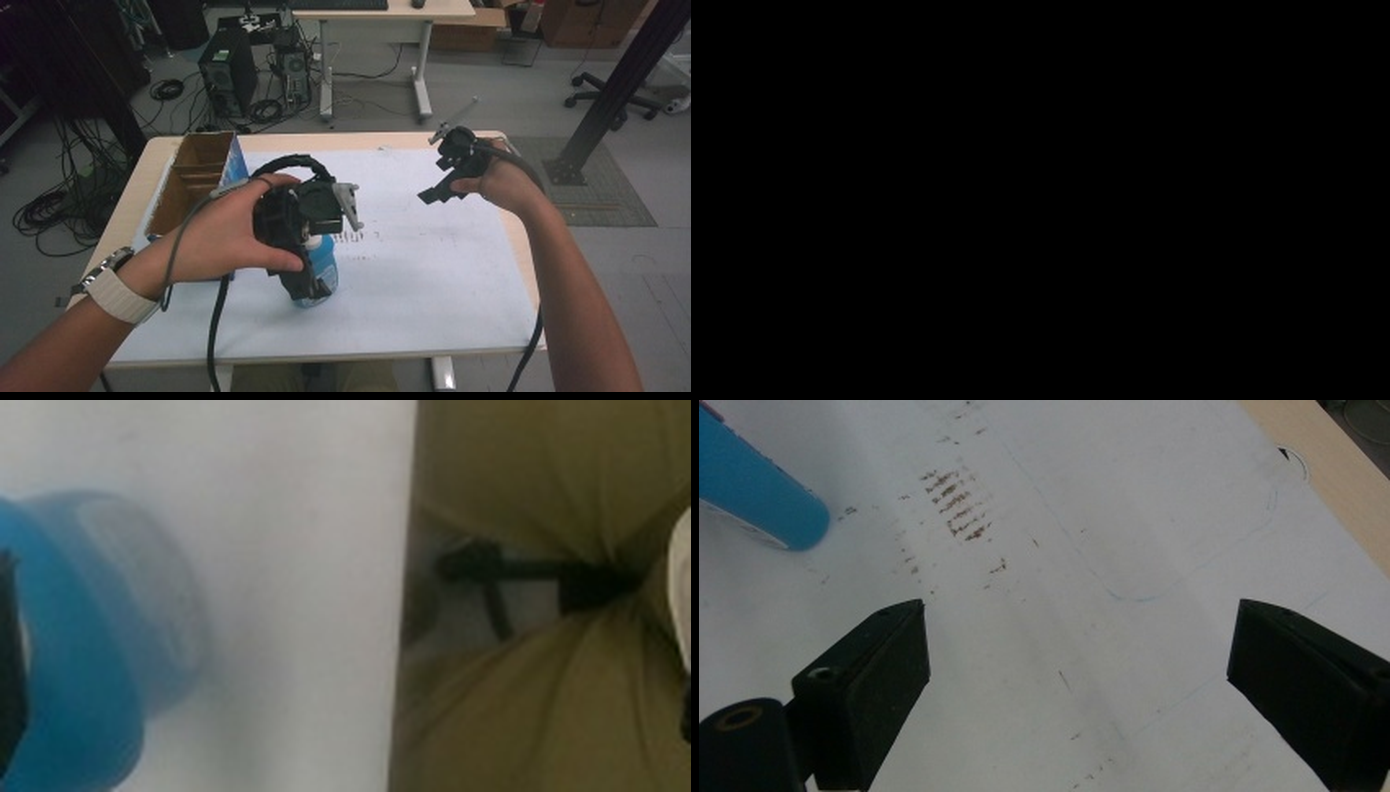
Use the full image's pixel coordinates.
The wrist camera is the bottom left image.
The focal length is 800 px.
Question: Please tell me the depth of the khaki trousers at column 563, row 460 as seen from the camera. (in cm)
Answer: Approximately 48.7 cm.

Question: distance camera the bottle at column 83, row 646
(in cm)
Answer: Approximately 18.5 cm.

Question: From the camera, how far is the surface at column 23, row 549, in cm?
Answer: Approximately 18.2 cm.

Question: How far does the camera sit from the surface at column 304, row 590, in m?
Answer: Approximately 0.350 m.

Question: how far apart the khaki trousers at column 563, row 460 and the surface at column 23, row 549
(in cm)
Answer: Approximately 37.3 cm.

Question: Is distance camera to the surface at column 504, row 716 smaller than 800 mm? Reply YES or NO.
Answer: YES.

